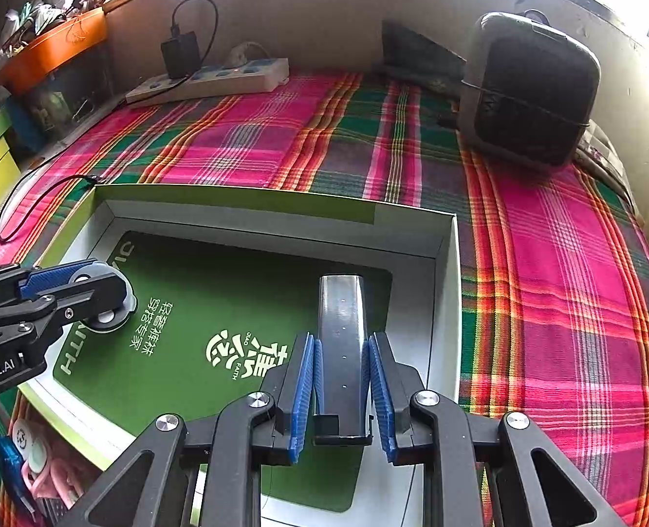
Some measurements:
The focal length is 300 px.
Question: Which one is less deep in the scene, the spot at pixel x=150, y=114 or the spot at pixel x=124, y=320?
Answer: the spot at pixel x=124, y=320

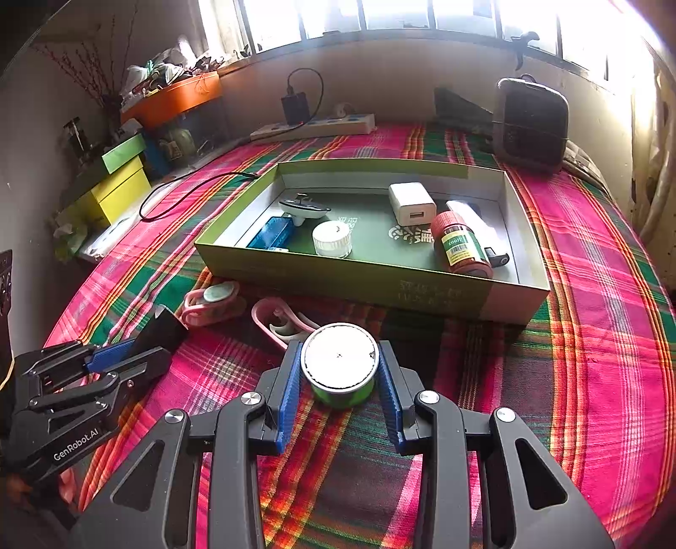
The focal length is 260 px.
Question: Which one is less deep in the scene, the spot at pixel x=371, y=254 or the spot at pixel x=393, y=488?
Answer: the spot at pixel x=393, y=488

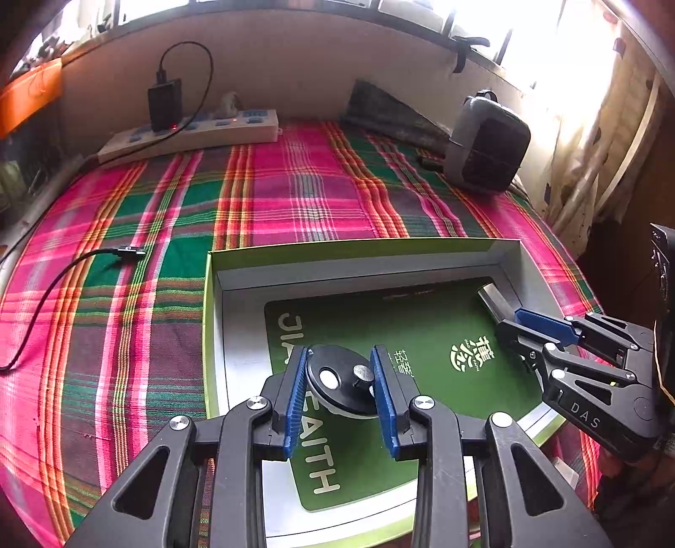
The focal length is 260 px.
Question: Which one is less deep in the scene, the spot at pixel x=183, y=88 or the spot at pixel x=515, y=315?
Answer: the spot at pixel x=515, y=315

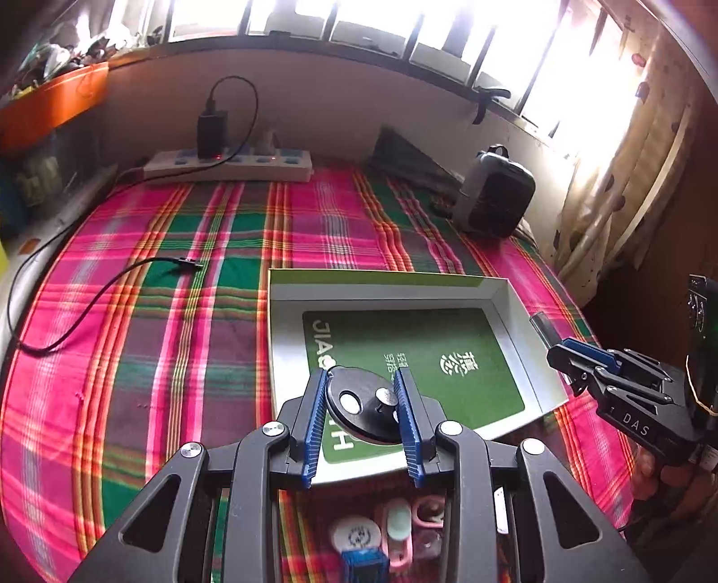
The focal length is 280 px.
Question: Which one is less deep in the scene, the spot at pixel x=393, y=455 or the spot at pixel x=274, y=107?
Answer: the spot at pixel x=393, y=455

